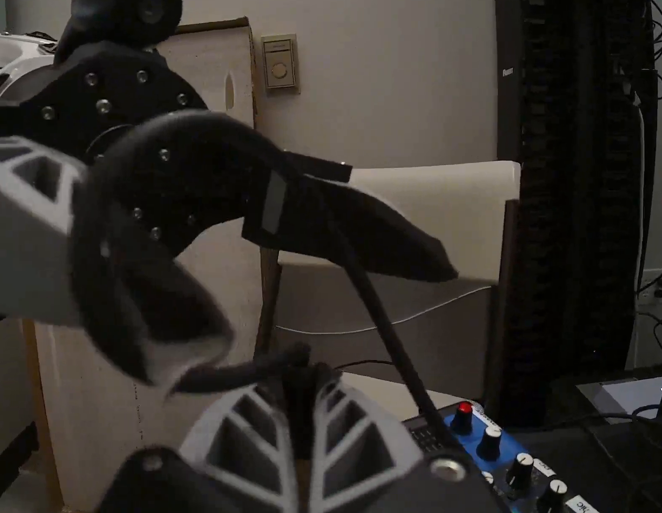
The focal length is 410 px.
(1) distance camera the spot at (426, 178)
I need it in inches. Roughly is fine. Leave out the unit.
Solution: 31
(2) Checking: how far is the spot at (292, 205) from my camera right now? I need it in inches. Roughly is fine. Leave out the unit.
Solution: 6
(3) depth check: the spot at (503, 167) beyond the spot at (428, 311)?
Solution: nope
